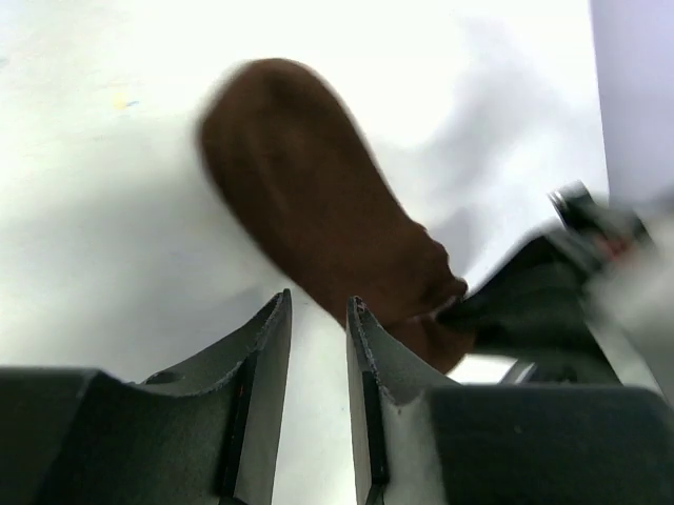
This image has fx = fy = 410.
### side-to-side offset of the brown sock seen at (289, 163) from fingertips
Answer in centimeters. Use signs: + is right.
-1.6

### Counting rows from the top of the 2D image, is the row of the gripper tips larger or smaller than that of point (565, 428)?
smaller

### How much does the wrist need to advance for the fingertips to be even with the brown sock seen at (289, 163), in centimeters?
6.9

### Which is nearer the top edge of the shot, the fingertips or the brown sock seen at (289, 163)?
the brown sock seen at (289, 163)

